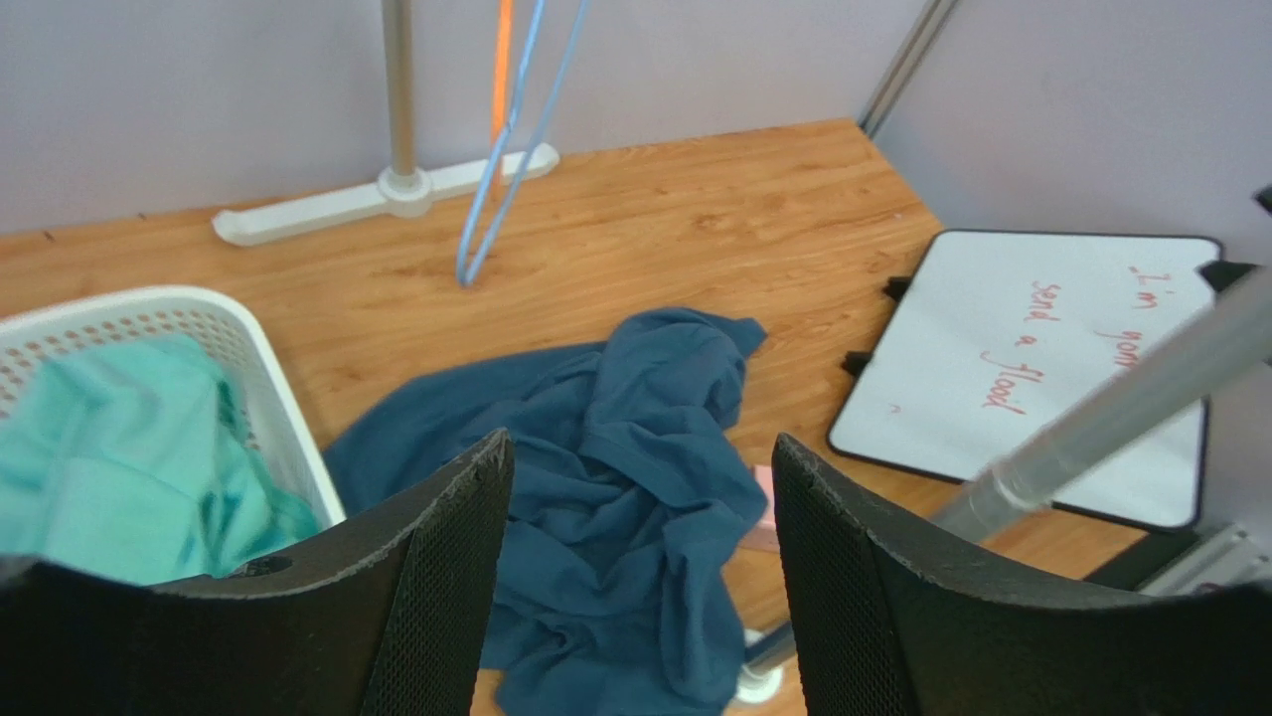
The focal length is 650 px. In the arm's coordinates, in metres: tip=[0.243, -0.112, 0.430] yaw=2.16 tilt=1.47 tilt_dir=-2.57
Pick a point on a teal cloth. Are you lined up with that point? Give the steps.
Teal cloth: pixel (119, 462)
Where the gripper would land if lowered straight down: (526, 685)
Gap right in the image ≈ -0.266 m
Gap up in the image ≈ 0.096 m
Image right, in the arm's axes = (cos(yaw), sin(yaw)) = (cos(2.16), sin(2.16)) = (-0.556, 0.831)
Image up, in the arm's axes = (-sin(yaw), cos(yaw)) = (-0.831, -0.556)
Move = gap right × image right + gap up × image up = -0.266 × (-0.556, 0.831) + 0.096 × (-0.831, -0.556) = (0.068, -0.274) m
New position = tip + move = (0.243, -0.112) + (0.068, -0.274) = (0.311, -0.386) m
Distance to move = √(0.068² + (-0.274)²) = 0.282 m
Lined up (within 0.02 m)? 0.282 ≥ 0.02, so no
